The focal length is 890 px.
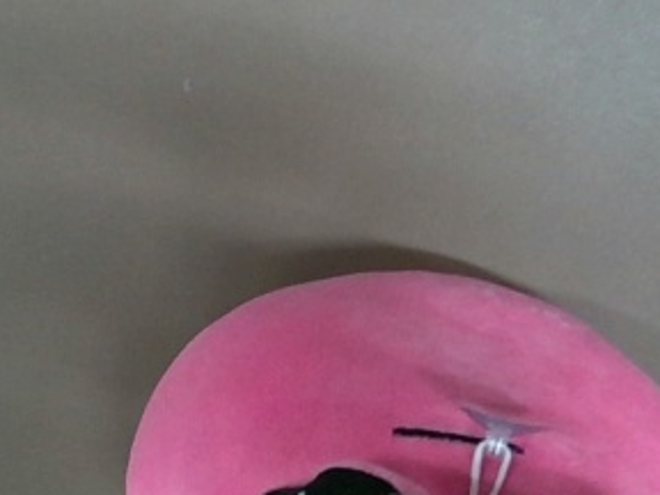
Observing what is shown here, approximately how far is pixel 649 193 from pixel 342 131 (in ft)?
0.38

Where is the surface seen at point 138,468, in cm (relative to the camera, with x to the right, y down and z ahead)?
(-6.5, 7.6, 30.5)

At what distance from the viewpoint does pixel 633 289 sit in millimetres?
329

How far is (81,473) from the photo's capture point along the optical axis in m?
0.37

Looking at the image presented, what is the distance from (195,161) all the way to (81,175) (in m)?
0.04

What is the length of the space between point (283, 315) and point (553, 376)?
3.60 inches

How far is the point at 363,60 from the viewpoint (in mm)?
323

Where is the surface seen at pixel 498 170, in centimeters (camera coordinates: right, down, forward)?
(6.2, -2.8, 32.5)

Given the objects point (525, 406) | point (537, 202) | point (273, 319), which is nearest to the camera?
point (525, 406)

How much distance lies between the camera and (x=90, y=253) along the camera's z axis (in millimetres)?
352

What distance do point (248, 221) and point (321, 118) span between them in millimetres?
48

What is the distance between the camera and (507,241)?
0.33 meters

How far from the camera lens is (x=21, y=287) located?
0.36 metres

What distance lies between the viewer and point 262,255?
34.3cm

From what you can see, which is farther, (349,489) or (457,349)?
(457,349)

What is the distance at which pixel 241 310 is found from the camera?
0.31m

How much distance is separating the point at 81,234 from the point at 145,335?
47mm

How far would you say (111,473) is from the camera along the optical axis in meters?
0.37

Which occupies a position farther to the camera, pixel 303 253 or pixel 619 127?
pixel 303 253

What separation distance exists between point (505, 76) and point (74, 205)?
0.17m

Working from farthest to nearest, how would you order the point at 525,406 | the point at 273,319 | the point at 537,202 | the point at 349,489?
the point at 537,202 > the point at 273,319 > the point at 525,406 > the point at 349,489

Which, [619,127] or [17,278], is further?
[17,278]

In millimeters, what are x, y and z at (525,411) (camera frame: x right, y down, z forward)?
(61, 51, 270)
